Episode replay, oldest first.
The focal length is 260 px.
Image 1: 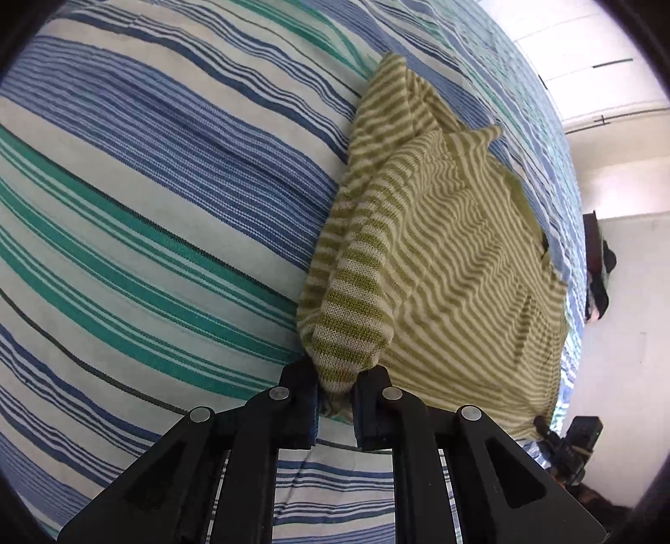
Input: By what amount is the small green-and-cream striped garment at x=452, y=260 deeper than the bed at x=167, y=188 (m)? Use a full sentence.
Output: The range offset of the small green-and-cream striped garment at x=452, y=260 beyond the bed at x=167, y=188 is 0.070 metres.
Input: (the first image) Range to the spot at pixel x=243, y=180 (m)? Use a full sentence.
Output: The spot at pixel x=243, y=180 is at a depth of 0.108 metres.
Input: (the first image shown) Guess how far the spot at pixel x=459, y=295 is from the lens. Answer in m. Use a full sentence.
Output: The estimated depth of the spot at pixel x=459, y=295 from the camera is 0.160 metres.
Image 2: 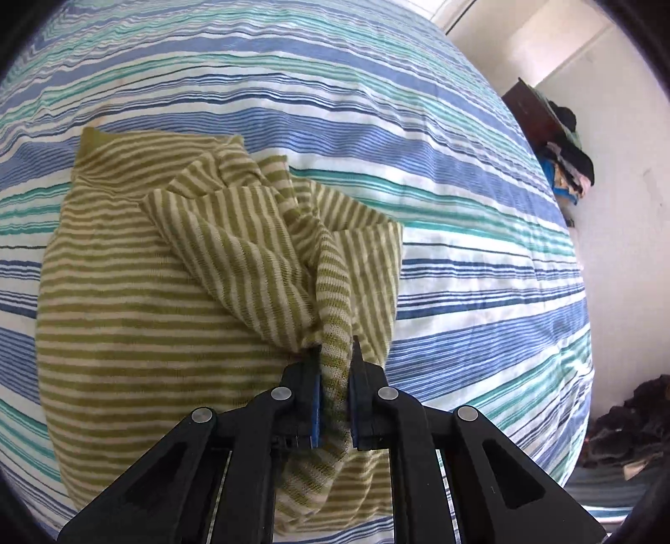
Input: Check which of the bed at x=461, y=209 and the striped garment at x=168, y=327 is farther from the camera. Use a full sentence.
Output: Of the bed at x=461, y=209 and the striped garment at x=168, y=327, the one farther from the camera is the bed.
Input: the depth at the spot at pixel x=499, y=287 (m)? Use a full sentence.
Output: Looking through the camera, the spot at pixel x=499, y=287 is about 0.247 metres away.
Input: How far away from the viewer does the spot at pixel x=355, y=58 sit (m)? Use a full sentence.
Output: Looking through the camera, the spot at pixel x=355, y=58 is about 0.303 metres away.
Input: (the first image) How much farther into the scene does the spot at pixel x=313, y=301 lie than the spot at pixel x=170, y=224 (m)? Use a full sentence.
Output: The difference in camera distance, the spot at pixel x=313, y=301 minus the spot at pixel x=170, y=224, is 0.024 metres.
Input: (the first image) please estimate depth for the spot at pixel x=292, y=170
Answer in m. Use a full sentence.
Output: As far as I can tell, the spot at pixel x=292, y=170 is 0.119 metres from the camera.
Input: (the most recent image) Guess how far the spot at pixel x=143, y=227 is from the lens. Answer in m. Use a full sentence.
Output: The spot at pixel x=143, y=227 sits 0.139 metres from the camera.
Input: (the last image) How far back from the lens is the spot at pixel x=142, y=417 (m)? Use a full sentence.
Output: The spot at pixel x=142, y=417 appears at a camera distance of 0.109 metres.
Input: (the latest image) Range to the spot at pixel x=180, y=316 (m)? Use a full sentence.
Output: The z-distance from the camera to the spot at pixel x=180, y=316 is 0.134 metres.
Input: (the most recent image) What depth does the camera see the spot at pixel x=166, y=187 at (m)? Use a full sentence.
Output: The distance between the camera and the spot at pixel x=166, y=187 comes out to 0.146 metres.
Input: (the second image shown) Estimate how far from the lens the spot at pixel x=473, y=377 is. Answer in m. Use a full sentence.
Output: The depth of the spot at pixel x=473, y=377 is 0.203 metres.
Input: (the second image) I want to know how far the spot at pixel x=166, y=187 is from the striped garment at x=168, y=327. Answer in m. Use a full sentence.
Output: The Euclidean distance from the spot at pixel x=166, y=187 to the striped garment at x=168, y=327 measures 0.095 metres.
